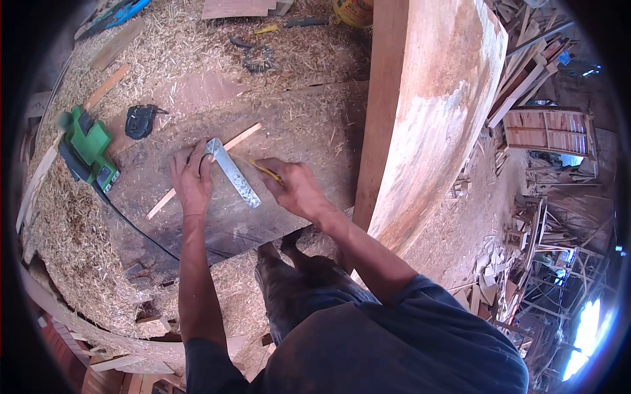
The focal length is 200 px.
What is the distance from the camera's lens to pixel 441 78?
268 millimetres

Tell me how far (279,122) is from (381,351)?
0.501 m

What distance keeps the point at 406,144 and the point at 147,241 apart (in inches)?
25.80

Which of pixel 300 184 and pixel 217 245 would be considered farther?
pixel 217 245

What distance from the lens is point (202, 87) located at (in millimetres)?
372

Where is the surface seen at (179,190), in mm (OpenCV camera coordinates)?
(-293, -23, 340)

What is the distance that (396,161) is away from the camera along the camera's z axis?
0.381 m

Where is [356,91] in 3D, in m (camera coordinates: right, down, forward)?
(0.100, -0.313, 0.505)

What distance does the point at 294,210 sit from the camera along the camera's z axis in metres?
0.345

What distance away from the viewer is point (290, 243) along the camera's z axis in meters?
1.279

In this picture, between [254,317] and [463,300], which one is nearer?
[254,317]

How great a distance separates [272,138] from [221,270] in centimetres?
95.6

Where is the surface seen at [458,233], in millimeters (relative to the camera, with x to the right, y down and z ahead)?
(1639, 379, 1985)

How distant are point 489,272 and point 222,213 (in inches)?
151.90

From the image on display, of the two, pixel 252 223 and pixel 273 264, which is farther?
pixel 273 264

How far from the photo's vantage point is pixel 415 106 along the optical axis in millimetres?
296

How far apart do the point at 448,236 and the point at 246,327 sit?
2.183 meters

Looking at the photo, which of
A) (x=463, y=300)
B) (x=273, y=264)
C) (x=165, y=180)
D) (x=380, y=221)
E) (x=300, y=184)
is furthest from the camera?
(x=463, y=300)

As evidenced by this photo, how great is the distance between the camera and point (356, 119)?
0.524m

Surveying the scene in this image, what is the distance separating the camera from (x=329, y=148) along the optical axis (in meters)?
0.514

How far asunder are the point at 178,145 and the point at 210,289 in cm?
33.1

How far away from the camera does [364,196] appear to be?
0.504 metres

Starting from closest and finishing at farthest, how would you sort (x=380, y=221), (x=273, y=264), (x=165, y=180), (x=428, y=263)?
1. (x=165, y=180)
2. (x=380, y=221)
3. (x=273, y=264)
4. (x=428, y=263)
